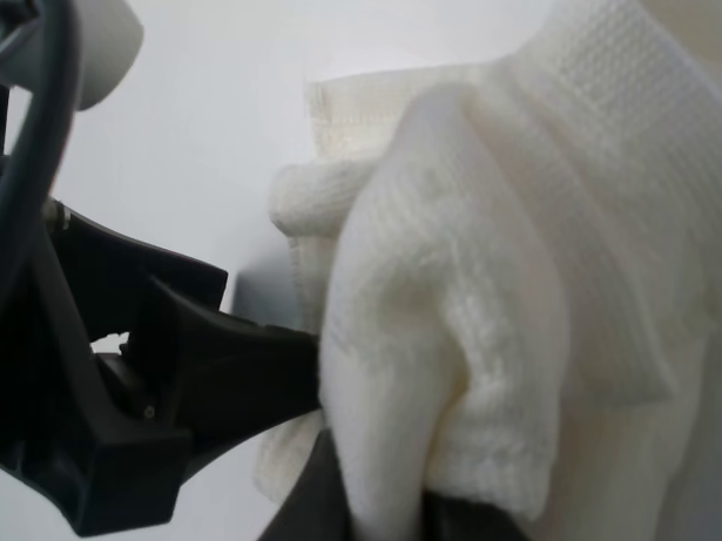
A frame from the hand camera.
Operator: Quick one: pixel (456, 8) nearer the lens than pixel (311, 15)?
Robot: yes
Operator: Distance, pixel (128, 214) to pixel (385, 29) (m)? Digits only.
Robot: 0.173
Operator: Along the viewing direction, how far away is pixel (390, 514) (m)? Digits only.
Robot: 0.088
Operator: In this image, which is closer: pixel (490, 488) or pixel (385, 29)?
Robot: pixel (490, 488)
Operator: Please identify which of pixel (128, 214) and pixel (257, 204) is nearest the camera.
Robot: pixel (257, 204)
